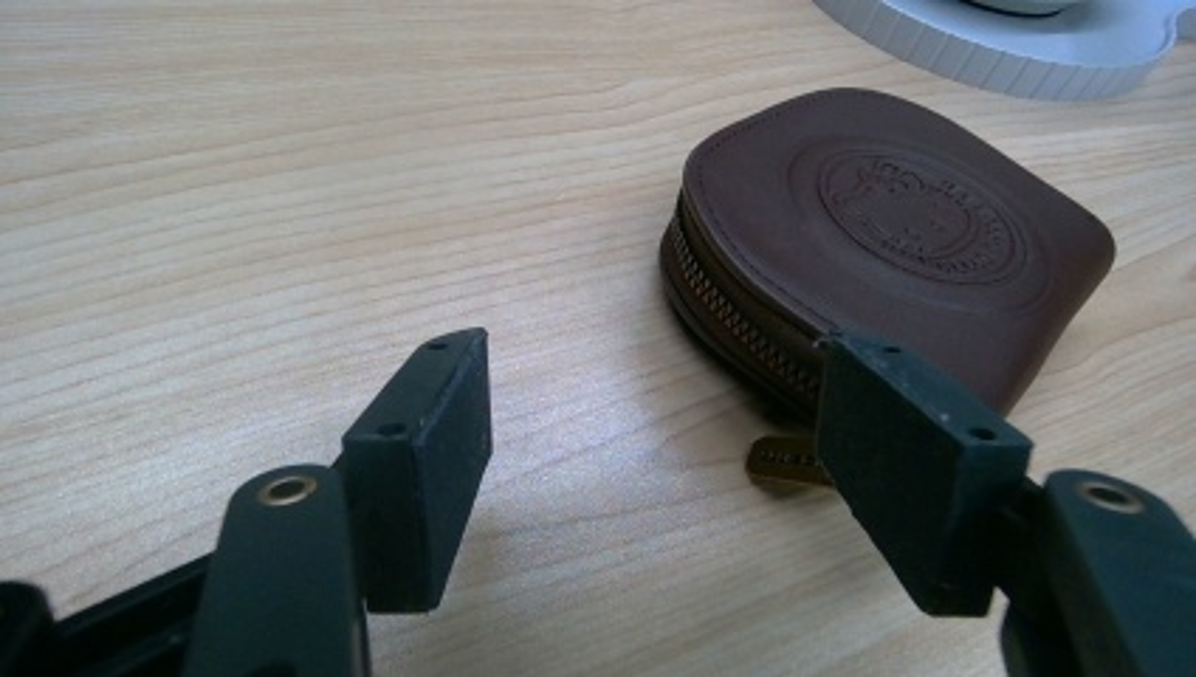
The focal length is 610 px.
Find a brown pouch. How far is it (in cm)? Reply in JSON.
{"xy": [861, 224], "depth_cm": 13.4}
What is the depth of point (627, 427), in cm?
13.3
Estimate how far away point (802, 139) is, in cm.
15.1
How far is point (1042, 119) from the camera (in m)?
0.23
